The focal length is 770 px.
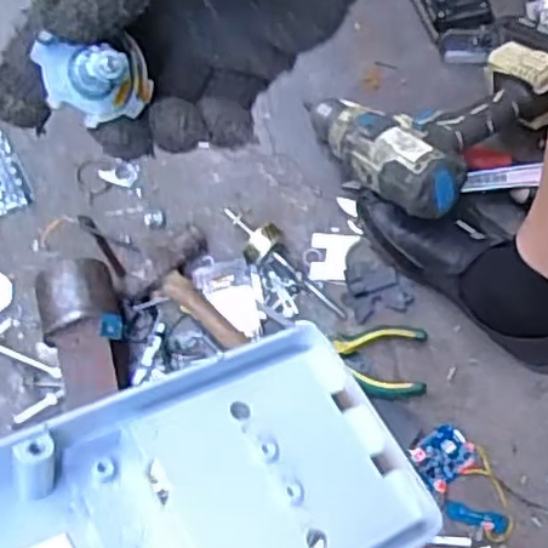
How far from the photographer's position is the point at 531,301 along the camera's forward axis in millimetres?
681

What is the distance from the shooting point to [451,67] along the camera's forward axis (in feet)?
2.870

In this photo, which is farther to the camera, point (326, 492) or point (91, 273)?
point (91, 273)

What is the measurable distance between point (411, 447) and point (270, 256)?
243 mm

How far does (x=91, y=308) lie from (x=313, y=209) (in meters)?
0.256

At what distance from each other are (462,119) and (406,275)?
0.524 ft

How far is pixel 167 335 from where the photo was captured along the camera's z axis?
2.574 feet

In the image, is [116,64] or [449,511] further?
[449,511]

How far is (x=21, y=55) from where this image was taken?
1.022 ft

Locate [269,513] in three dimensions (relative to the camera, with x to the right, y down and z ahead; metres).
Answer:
(-0.001, 0.069, 0.220)

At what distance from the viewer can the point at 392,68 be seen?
872 millimetres

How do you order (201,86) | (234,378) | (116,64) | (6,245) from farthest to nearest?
1. (6,245)
2. (201,86)
3. (116,64)
4. (234,378)

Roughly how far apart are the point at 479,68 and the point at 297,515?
0.753 meters

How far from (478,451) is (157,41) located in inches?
20.49

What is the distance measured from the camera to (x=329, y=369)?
0.832 ft

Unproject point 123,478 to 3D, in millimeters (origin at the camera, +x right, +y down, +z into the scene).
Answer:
(-45, 61, 231)

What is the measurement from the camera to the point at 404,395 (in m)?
0.731

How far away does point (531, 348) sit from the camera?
0.688m

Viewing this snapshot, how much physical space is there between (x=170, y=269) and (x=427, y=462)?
12.67 inches

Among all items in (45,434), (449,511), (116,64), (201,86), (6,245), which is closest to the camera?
(45,434)

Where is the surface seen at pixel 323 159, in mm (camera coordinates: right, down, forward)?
(53, -123, 841)

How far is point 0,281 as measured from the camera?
82.7 cm

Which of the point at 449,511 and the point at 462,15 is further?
the point at 462,15
